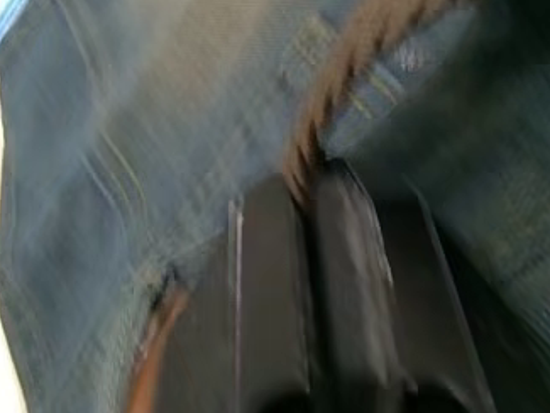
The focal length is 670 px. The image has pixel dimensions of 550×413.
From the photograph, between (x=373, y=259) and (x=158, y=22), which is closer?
(x=373, y=259)

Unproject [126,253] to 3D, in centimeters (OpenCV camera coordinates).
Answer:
(-4.4, 1.3, 19.7)

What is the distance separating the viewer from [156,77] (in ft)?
0.713

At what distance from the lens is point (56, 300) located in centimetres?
22.7

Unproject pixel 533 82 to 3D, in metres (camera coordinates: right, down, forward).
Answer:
(0.035, -0.017, 0.086)

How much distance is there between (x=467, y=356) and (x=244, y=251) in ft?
0.080

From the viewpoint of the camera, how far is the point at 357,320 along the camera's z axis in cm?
6.4

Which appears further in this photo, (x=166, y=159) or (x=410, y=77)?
(x=166, y=159)

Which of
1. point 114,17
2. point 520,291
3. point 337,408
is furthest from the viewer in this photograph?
point 114,17

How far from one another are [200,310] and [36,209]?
21.3cm

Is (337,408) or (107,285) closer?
(337,408)

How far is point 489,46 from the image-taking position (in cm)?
9.2

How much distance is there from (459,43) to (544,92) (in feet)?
0.053

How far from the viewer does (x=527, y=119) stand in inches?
3.42

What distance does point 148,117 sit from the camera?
21.3cm

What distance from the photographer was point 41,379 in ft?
0.738

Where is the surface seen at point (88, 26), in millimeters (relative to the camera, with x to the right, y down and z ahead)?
(-85, -82, 295)

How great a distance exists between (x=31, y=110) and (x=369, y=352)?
286 millimetres

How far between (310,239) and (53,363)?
0.169m

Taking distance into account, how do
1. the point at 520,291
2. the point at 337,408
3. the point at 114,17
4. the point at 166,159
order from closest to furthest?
the point at 337,408 < the point at 520,291 < the point at 166,159 < the point at 114,17

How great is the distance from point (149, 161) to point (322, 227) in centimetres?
13.5

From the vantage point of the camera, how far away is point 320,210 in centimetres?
7.9

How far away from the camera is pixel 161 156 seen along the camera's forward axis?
19.6cm
